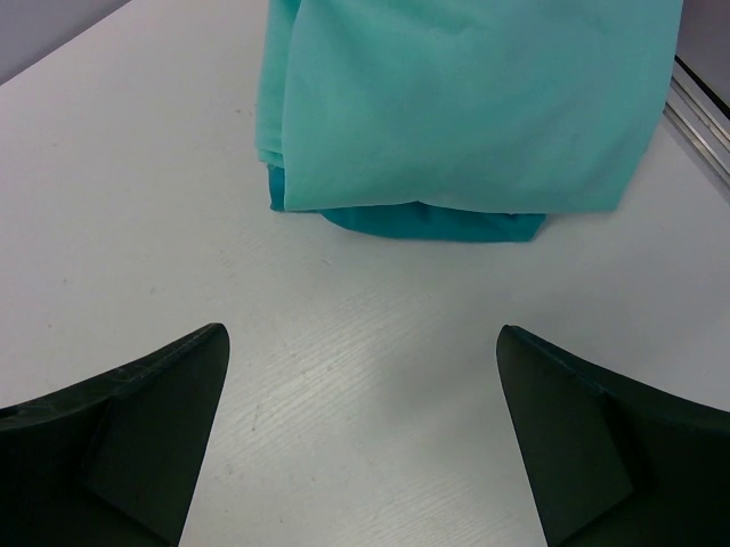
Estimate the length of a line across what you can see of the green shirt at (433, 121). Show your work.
Physical size ≈ 23.8 cm
Endpoints: (256, 121), (658, 121)
Size in pixels = 658 - 256 = 402 px
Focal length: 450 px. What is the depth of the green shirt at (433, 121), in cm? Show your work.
Depth = focal length * physical size / size in pixels = 450 * 23.8 / 402 = 26.6 cm
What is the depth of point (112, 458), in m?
0.08
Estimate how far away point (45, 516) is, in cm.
6.7
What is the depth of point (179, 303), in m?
0.37
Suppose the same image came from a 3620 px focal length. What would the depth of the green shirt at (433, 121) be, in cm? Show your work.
Depth = focal length * physical size / size in pixels = 3620 * 23.8 / 402 = 214.3 cm
